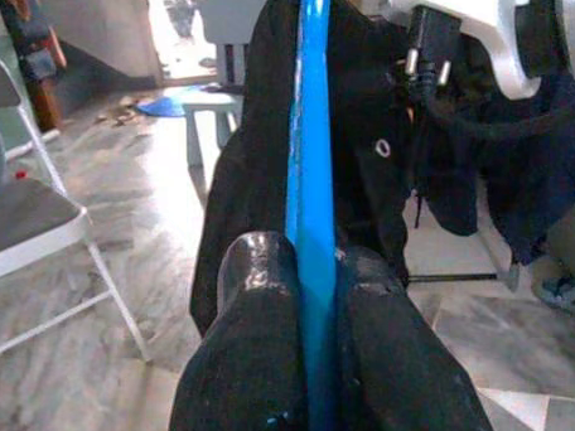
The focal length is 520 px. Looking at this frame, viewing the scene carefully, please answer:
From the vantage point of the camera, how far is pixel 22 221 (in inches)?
38.09

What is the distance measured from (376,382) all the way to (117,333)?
1294mm

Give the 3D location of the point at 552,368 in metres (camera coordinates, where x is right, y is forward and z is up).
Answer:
(0.556, 1.068, -0.322)

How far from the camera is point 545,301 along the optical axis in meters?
1.247

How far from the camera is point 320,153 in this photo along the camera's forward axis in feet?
0.333

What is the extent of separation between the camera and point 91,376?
112.7 cm

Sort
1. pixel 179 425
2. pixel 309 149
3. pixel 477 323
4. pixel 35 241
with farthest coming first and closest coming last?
pixel 477 323
pixel 35 241
pixel 309 149
pixel 179 425

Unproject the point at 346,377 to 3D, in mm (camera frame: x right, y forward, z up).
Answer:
(7, 64, -21)

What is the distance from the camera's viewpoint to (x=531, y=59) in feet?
0.775

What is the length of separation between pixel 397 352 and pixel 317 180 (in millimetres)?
41

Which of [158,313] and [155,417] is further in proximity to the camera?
[158,313]

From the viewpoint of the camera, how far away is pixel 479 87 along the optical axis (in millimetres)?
244

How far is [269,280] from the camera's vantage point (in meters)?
0.077

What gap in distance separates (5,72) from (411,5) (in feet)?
3.834

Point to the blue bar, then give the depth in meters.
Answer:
[308, 185], 0.095 meters

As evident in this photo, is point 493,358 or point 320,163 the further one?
point 493,358

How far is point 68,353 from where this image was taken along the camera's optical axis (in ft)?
3.906

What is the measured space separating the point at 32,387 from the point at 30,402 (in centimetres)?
4.7
